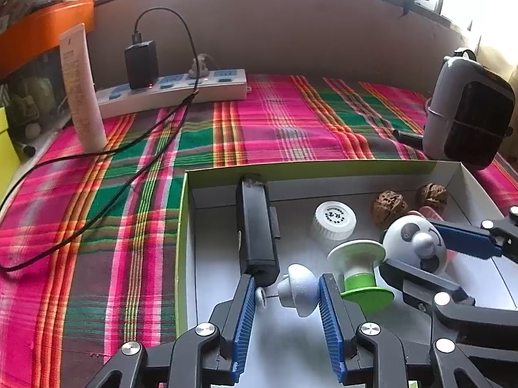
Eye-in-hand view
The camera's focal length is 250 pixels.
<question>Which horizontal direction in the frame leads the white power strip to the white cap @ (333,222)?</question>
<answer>right</answer>
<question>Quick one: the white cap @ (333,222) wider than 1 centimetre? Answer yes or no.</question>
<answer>yes</answer>
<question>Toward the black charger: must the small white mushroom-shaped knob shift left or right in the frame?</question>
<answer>left</answer>
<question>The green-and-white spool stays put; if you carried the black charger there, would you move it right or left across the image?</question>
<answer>right</answer>
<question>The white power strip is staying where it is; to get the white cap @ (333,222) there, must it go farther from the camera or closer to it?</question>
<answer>farther</answer>
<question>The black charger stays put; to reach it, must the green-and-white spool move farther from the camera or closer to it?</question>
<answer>farther</answer>
